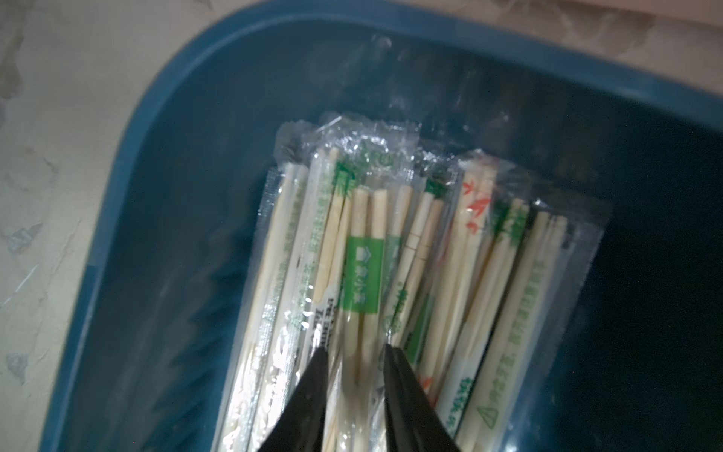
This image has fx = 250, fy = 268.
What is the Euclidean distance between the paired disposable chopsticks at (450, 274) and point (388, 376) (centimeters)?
I get 4.2 cm.
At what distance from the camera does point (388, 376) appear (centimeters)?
It's about 8.5 cm away.
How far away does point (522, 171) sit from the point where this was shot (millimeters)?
I'd estimate 90 mm.
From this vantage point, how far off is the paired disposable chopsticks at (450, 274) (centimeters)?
Approximately 10.0 cm.
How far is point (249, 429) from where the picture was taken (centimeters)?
Roughly 11.0 cm.
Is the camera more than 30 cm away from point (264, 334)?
No
